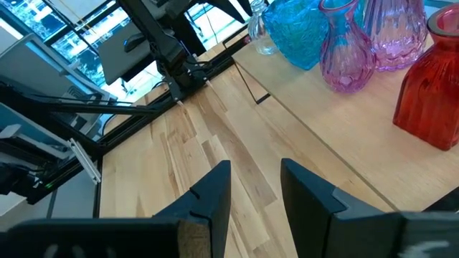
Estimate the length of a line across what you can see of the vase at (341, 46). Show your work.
Actual size ≈ 5.1 cm
Opposite edges: (321, 46), (370, 46)
Size in pixels = 370 − 321 = 49 px
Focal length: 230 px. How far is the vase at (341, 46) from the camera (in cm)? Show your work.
Distance from the camera = focal length × actual size / size in pixels = 230 × 5.1 / 49 = 23.9 cm
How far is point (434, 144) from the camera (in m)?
0.208
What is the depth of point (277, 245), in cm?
35.8
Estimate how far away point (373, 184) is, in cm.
21.5
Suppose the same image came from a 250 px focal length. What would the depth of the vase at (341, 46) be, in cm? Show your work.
Distance from the camera = focal length × actual size / size in pixels = 250 × 5.1 / 49 = 26.0 cm
